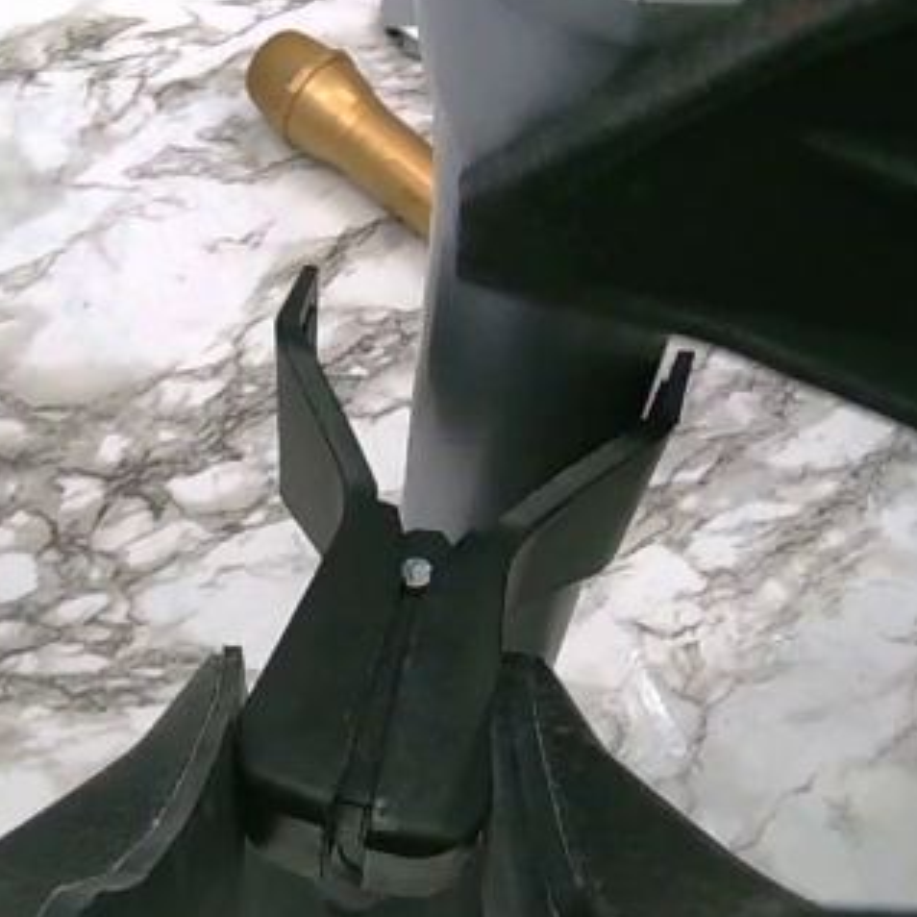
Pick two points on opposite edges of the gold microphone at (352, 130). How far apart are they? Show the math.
Physical size ≈ 3.8 cm
Edge pixels: (323, 160), (383, 101)
Size in pixels = sqrt((383 - 323)^2 + (160 - 101)^2) = 84 px
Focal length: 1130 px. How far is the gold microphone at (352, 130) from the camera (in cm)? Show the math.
Depth = focal length * physical size / size in pixels = 1130 * 3.8 / 84 = 51.1 cm
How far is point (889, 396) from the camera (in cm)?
11.1
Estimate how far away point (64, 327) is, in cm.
49.8
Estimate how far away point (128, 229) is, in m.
0.523
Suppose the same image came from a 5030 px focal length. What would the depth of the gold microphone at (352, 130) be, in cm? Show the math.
Depth = focal length * physical size / size in pixels = 5030 * 3.8 / 84 = 227.5 cm
